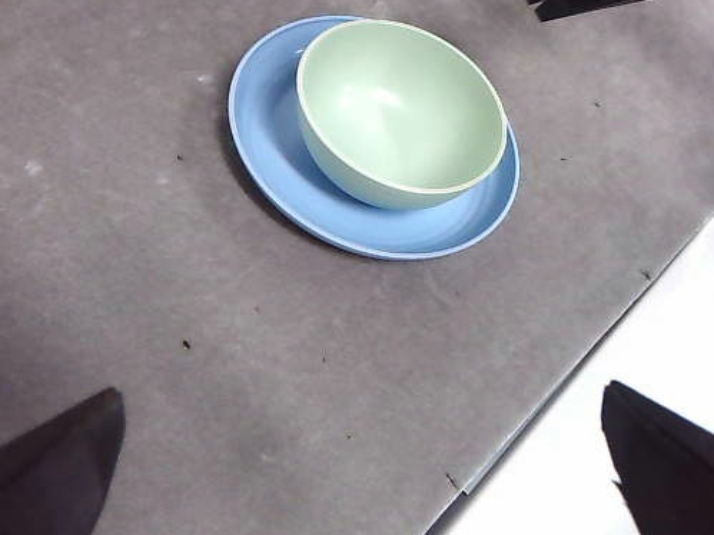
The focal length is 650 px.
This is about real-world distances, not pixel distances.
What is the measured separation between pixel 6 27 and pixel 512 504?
419 mm

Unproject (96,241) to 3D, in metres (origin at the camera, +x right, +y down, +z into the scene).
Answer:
(-0.143, -0.015, 0.360)

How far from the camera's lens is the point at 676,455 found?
9.6 cm

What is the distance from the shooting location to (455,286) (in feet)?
1.360

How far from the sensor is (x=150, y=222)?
0.374 m

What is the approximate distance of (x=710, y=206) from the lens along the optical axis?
20.52 inches

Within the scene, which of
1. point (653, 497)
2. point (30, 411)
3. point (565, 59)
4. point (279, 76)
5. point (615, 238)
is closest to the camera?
point (653, 497)

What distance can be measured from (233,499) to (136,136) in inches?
8.75

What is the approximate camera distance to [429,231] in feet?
1.378

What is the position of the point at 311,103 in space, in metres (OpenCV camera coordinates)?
(-0.029, -0.102, 0.402)

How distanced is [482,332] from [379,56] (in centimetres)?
19.8

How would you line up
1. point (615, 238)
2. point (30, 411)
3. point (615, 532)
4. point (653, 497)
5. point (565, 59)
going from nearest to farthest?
point (653, 497) → point (30, 411) → point (615, 532) → point (615, 238) → point (565, 59)

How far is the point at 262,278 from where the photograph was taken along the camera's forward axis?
377mm

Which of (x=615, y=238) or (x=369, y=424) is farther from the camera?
(x=615, y=238)

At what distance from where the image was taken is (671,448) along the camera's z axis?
0.317 feet

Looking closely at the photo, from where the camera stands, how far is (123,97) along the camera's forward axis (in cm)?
41.1

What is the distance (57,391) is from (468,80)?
12.24 inches

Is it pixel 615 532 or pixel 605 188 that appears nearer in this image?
pixel 615 532

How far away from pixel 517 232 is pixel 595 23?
276 mm

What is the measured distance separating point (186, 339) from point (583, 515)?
23.9 centimetres

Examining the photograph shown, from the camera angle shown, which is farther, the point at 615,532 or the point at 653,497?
the point at 615,532

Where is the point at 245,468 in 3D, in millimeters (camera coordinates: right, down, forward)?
(-55, 100, 327)

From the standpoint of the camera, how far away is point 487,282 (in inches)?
16.68
